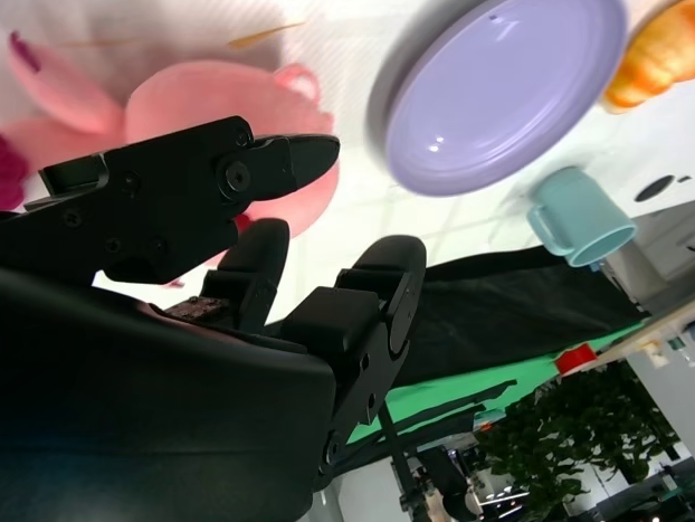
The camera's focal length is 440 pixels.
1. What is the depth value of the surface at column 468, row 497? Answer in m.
Around 3.317m.
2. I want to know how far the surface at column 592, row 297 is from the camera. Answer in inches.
Around 42.5in.
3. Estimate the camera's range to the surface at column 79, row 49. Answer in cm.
Around 22.8cm.
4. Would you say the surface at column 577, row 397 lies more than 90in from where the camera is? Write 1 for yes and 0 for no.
1
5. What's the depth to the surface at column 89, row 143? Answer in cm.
Around 21.2cm.
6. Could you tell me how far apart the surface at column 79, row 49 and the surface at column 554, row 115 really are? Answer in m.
Around 0.362m.
